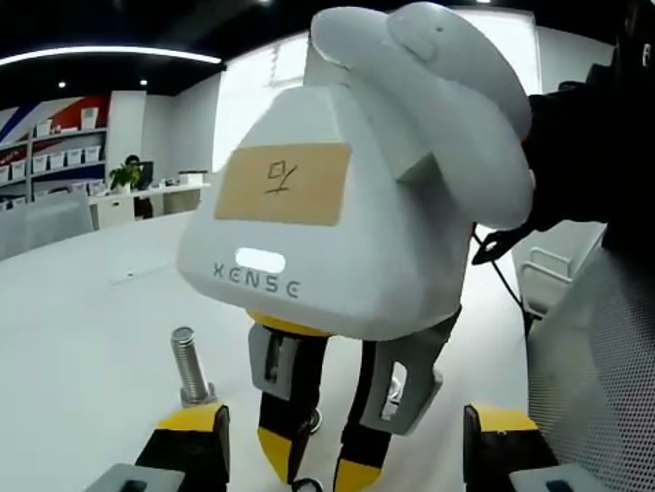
### What depth would a depth sensor at the camera report for the surface at (284,82) (metres)? Just the number.
3.34

### For this image, determine the depth of the surface at (170,196). Report lengths in metres. Just the number.
3.48

### What's the depth of the surface at (128,225) in this frame (metres)? Just the number.
0.88

### In this picture, how far from the camera is the surface at (544,400) (metres)? Just the number.
0.19

### How far away does the surface at (428,367) sit from the point where this was shot (metres)? Just the number.
0.10

### How far does the camera sit from the surface at (288,448) (metres)? Just the number.
0.12

